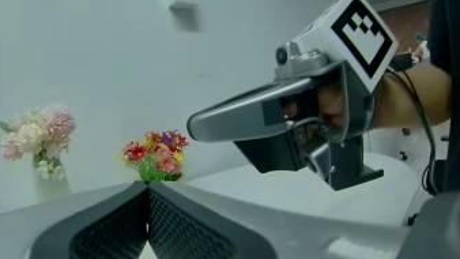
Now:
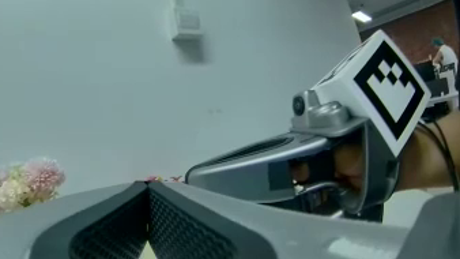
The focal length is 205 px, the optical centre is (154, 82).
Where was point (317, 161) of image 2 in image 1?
moved
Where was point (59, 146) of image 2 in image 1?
[64, 102]
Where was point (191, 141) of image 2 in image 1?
[185, 101]
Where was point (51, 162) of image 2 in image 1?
[65, 108]
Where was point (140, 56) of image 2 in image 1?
[141, 21]
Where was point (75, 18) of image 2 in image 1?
out of view
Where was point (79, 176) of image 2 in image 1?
[84, 131]
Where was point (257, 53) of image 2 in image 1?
[246, 27]
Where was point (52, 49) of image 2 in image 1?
[57, 10]
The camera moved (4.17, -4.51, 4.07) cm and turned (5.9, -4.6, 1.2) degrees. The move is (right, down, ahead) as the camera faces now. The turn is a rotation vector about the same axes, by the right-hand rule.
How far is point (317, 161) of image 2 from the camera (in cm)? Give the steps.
In image 1: it moved, so can't triangulate
Depth ≈ 12.1 cm
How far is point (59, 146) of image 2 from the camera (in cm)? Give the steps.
In image 1: (64, 102)
Lens distortion: too large to triangulate
Depth ≈ 42.8 cm
